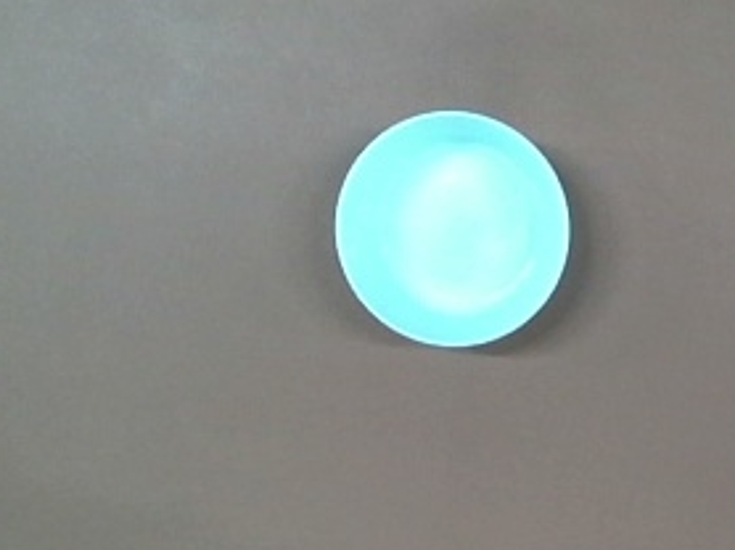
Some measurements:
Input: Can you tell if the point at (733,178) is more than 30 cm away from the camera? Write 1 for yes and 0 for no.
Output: 1
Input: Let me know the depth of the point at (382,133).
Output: The point at (382,133) sits about 57.8 cm away.
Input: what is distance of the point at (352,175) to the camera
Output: It's about 54.9 cm away.
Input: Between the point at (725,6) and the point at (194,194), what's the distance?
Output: I'd say 30.8 cm.
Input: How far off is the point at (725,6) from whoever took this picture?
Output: Its depth is about 53.6 cm.
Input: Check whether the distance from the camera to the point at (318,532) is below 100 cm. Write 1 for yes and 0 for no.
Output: 1
